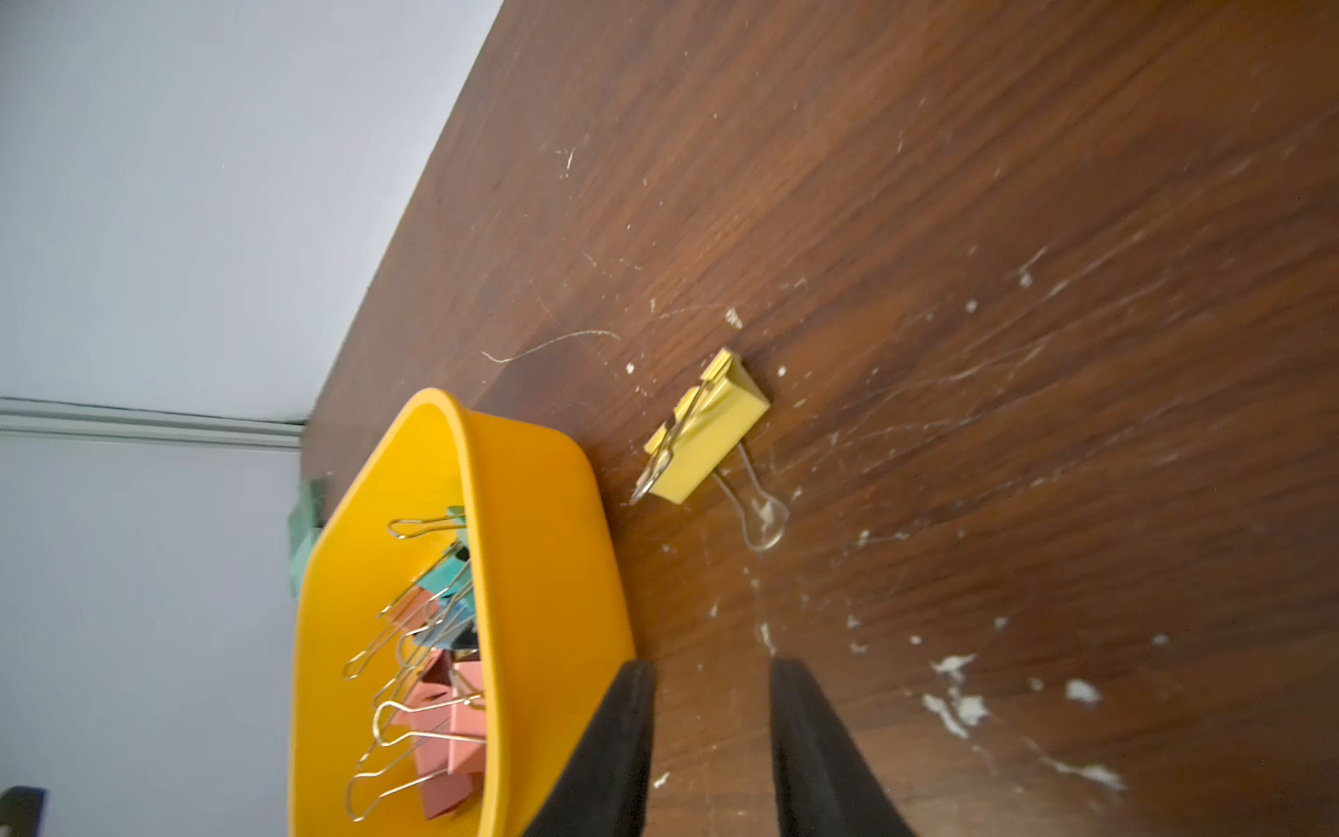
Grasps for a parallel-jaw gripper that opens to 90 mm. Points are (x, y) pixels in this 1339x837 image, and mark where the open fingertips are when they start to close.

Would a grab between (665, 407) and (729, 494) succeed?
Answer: Yes

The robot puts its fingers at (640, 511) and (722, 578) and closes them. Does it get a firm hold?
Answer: No

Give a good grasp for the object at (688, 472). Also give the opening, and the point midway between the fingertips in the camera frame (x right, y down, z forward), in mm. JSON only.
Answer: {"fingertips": [[667, 409], [720, 496]], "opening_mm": 42, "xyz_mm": [2, 10, 176]}

